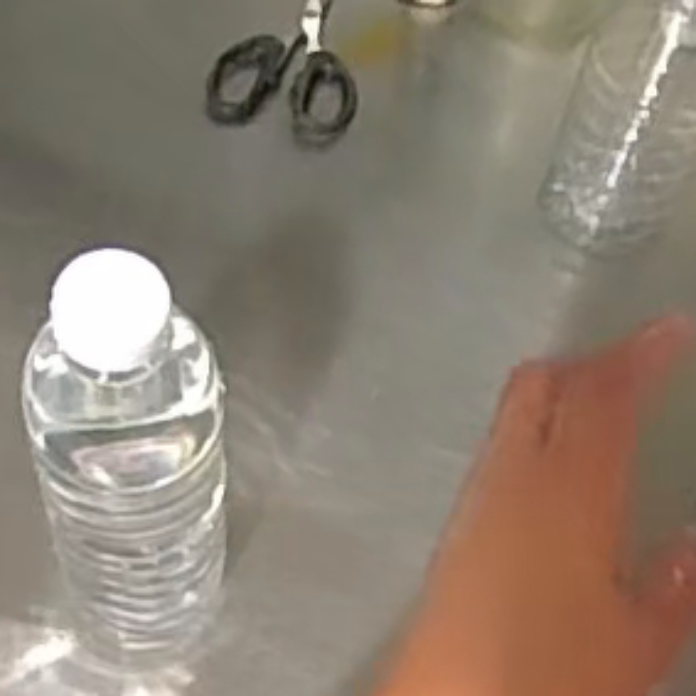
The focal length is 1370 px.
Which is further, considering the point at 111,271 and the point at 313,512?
the point at 313,512

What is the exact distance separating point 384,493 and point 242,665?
0.090 metres

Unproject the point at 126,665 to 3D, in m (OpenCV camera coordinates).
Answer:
(-0.085, 0.122, 0.518)

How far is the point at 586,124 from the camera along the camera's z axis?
0.572 meters

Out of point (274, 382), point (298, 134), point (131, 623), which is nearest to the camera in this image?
point (131, 623)

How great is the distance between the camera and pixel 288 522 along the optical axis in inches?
21.62

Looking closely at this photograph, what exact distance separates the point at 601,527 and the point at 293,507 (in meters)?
0.192

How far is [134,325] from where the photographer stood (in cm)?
35.9

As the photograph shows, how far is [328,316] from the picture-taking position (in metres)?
0.600

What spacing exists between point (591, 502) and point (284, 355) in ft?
0.736

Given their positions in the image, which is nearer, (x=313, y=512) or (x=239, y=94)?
(x=313, y=512)

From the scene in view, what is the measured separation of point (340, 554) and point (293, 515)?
0.025 meters

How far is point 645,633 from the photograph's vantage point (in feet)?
1.221

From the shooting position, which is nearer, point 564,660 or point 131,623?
point 564,660

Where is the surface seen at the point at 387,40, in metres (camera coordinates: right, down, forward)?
(0.020, -0.159, 0.717)

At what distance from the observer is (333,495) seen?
554 mm

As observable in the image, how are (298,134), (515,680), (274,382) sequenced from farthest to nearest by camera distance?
(298,134), (274,382), (515,680)

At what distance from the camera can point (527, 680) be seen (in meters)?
0.357

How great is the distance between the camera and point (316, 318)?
598mm

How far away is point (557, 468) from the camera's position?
1.271 ft

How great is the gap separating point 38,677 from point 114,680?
2.9 centimetres

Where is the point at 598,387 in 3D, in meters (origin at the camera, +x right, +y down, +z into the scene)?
(0.070, 0.011, 0.395)

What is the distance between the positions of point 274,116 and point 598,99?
0.169m
